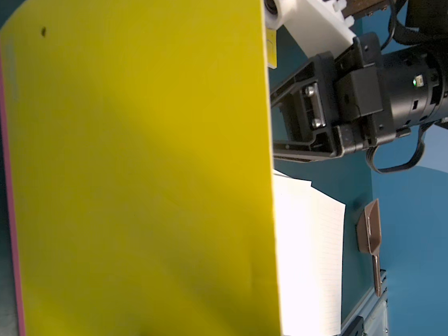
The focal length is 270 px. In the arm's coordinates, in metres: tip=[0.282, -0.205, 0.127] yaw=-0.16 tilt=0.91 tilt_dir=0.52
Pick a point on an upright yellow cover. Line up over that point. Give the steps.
Upright yellow cover: at (133, 158)
Going straight down, the gripper lands at: (91, 273)
Gap right in the image ~ -0.027 m (measured in the arm's xy plane; from this camera angle, the point appears right of the landing spot)
Gap up in the image ~ 0.058 m
Image right, in the arm's axes = (cos(yaw), sin(yaw)) = (cos(-0.16), sin(-0.16)) = (0.987, -0.159)
Image up, in the arm's axes = (-sin(yaw), cos(yaw)) = (0.159, 0.987)
Move = gap right * image right + gap up * image up = -0.027 * (0.987, -0.159) + 0.058 * (0.159, 0.987) = (-0.017, 0.062) m
Goal = tip + move = (0.282, -0.205) + (-0.017, 0.062) = (0.265, -0.143) m
Distance to move = sqrt((-0.017)**2 + 0.062**2) = 0.064 m
Lined up before moving (within 0.02 m)? 0.064 >= 0.02, so no
